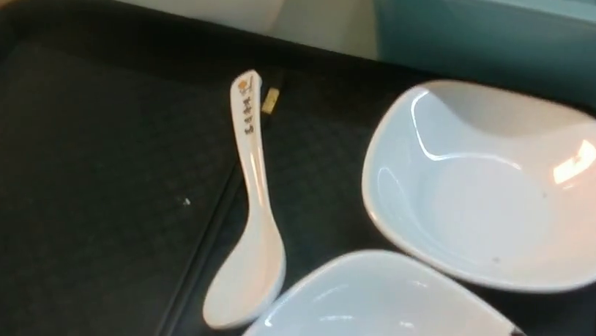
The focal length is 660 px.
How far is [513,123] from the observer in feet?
1.224

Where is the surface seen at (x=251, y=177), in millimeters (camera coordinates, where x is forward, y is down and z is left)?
(358, 5, 25)

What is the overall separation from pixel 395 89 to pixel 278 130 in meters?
0.078

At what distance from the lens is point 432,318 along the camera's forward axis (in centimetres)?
29.0

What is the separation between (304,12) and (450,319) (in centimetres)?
24.8

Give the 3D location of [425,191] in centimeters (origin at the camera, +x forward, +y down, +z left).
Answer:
(35.6, 1.2, -6.8)

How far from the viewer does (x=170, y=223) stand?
0.351 m

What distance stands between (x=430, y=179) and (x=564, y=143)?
0.073 m

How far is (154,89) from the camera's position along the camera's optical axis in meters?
0.413

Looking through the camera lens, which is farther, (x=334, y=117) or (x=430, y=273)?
(x=334, y=117)

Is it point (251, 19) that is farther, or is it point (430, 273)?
point (251, 19)

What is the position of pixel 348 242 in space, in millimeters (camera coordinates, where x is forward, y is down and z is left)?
(348, 39, -27)

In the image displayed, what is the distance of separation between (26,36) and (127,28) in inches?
2.54

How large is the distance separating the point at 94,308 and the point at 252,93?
0.152 metres

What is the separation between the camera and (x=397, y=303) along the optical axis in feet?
0.967

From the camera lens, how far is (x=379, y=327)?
29.9 cm

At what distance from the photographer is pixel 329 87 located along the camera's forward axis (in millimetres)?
417

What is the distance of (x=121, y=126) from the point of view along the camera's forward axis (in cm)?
39.4

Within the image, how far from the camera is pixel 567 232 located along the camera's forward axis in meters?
0.327

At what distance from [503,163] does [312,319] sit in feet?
0.487
